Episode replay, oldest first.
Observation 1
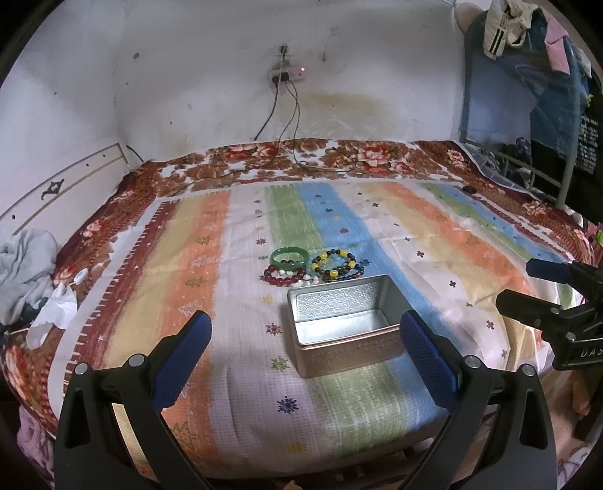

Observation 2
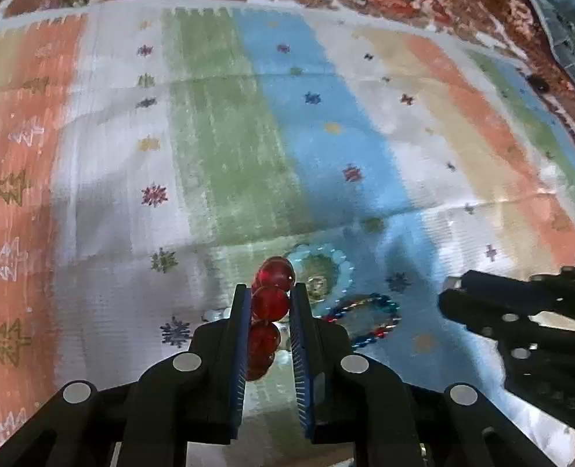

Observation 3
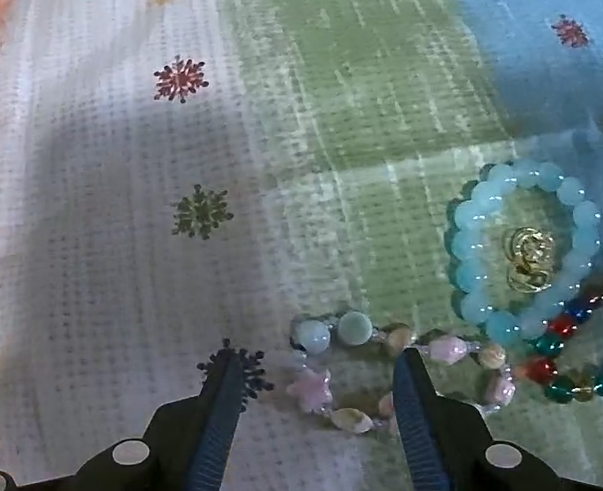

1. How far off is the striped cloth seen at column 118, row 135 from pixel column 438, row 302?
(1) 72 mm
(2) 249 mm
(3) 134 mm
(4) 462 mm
(3) 134 mm
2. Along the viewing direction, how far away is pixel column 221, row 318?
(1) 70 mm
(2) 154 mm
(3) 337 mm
(2) 154 mm
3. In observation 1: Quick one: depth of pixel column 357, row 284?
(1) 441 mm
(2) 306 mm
(2) 306 mm
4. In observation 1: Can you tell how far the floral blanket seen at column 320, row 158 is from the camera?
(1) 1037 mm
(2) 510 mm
(1) 1037 mm
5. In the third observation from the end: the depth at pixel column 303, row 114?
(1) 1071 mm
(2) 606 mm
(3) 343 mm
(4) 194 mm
(1) 1071 mm
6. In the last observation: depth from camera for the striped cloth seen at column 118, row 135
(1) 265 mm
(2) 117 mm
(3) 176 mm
(3) 176 mm
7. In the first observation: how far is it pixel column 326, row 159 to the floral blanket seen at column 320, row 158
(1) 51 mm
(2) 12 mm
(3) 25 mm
(3) 25 mm
